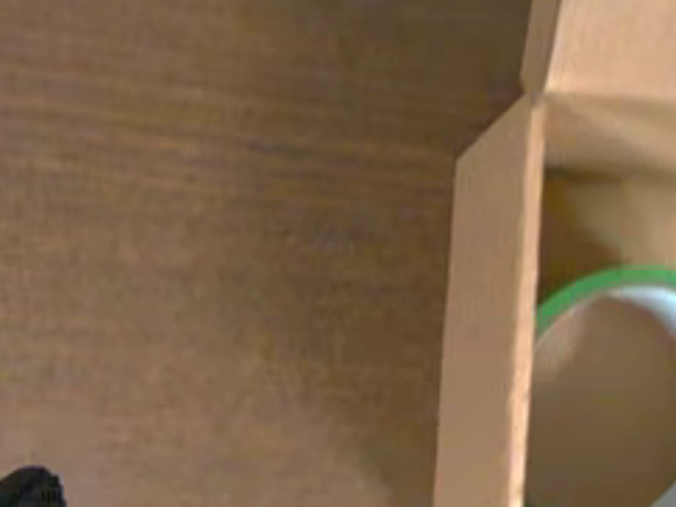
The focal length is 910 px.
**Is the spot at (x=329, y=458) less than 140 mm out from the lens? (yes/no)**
No

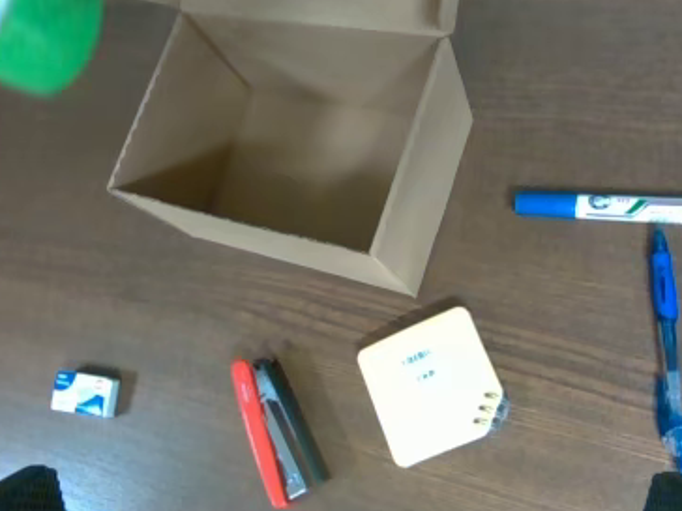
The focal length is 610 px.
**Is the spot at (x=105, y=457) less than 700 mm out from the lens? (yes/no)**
Yes

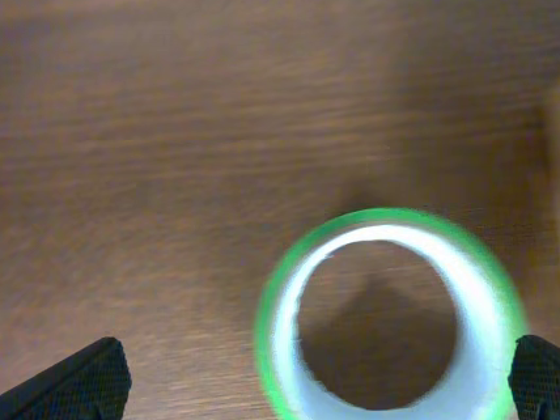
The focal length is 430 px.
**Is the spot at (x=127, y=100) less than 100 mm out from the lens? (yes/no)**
No

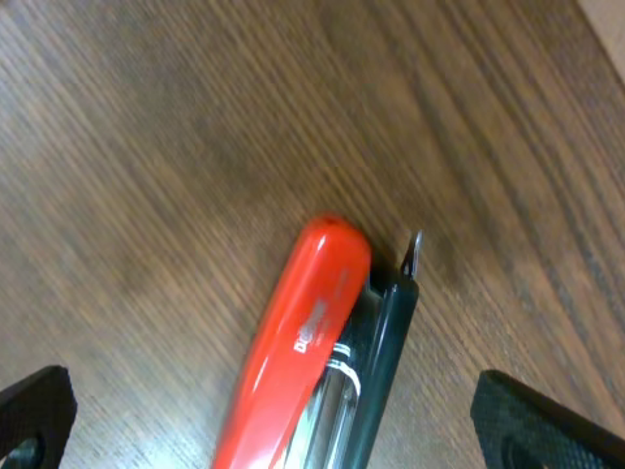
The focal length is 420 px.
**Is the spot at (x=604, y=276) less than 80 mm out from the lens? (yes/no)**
No

